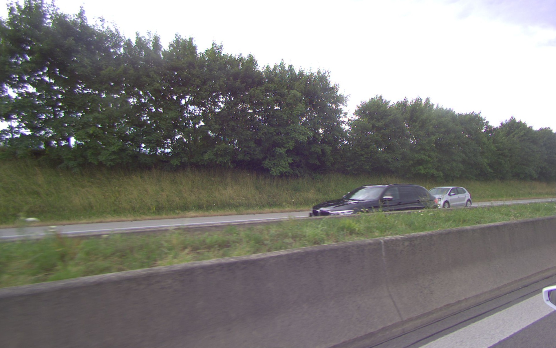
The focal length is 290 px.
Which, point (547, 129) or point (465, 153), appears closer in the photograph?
point (465, 153)

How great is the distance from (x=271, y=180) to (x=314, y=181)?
451cm

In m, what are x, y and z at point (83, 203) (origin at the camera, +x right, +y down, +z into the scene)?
(-10.79, 1.43, 15.64)

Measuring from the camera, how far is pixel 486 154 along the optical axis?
4153 centimetres

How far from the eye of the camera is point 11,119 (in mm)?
17263

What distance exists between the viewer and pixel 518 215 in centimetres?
555

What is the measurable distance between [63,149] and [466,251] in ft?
68.5

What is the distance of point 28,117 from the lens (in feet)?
50.8

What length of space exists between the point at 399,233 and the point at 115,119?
19270 mm

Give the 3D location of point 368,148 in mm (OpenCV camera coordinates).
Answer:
(8945, -2666, 28841)

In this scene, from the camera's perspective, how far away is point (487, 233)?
416cm

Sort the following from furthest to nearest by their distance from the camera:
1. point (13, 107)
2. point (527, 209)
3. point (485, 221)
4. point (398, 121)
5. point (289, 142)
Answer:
point (398, 121) → point (289, 142) → point (13, 107) → point (527, 209) → point (485, 221)

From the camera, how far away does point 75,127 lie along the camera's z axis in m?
16.8

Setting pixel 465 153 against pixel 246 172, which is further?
pixel 465 153

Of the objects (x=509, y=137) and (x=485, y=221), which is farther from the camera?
(x=509, y=137)

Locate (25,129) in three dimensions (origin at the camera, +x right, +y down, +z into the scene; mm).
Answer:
(-16028, -2832, 17965)

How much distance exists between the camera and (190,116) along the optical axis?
20.5 meters

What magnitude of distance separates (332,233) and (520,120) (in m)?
60.5

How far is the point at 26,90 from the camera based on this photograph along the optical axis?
58.2 ft

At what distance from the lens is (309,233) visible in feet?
11.3

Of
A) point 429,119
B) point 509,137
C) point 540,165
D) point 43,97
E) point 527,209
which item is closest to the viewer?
point 527,209

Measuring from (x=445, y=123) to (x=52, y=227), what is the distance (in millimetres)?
38956

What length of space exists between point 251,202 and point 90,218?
9933 millimetres
